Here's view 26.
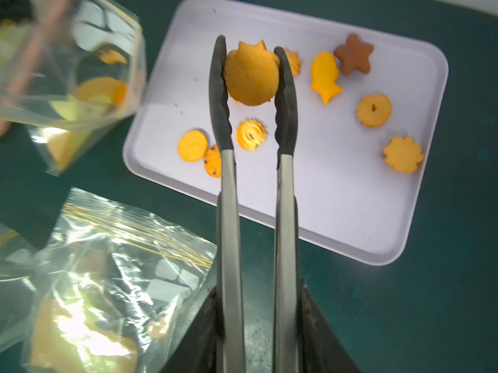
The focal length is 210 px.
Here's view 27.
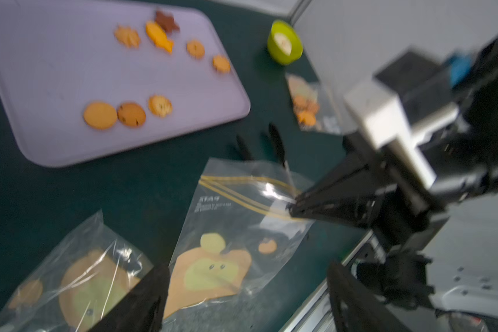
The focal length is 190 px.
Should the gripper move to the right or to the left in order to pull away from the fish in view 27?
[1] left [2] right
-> 2
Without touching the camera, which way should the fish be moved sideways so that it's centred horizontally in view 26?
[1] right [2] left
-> 2
